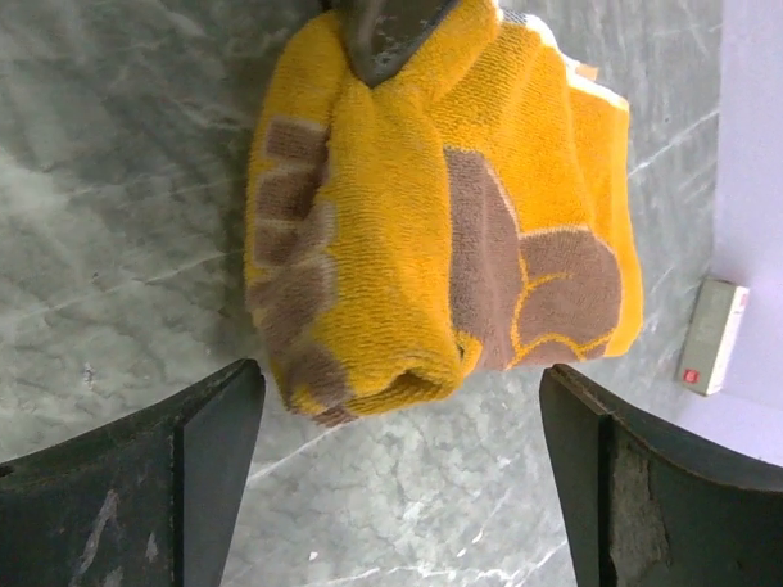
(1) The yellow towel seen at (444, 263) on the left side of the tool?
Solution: No.
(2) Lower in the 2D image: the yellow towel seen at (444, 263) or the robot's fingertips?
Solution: The robot's fingertips.
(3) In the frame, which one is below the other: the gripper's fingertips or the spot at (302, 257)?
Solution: The gripper's fingertips.
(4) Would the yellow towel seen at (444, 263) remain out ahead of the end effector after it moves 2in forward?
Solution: No.
